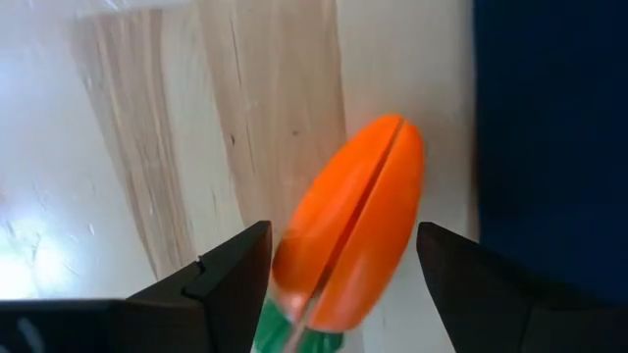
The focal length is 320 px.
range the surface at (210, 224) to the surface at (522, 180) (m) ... 0.130
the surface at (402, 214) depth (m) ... 0.108
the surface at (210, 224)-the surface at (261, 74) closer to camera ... surface at (261, 74)
